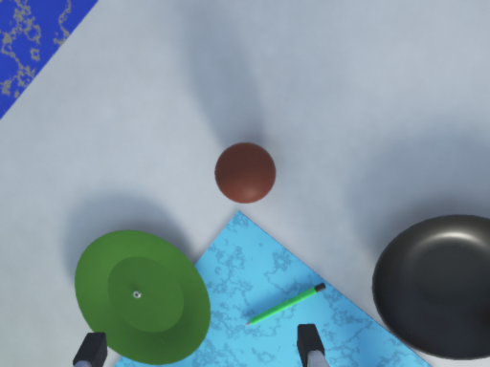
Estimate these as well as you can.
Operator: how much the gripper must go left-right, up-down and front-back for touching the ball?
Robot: Right 36 millimetres; up 13 millimetres; forward 278 millimetres.
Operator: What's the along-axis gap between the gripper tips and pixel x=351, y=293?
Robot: 309 millimetres.
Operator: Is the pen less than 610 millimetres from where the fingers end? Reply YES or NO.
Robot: YES.
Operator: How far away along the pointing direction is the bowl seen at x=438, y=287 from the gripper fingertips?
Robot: 273 millimetres.
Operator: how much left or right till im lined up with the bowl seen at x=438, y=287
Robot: Right 275 millimetres.
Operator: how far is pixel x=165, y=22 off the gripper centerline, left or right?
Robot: Left 58 millimetres.
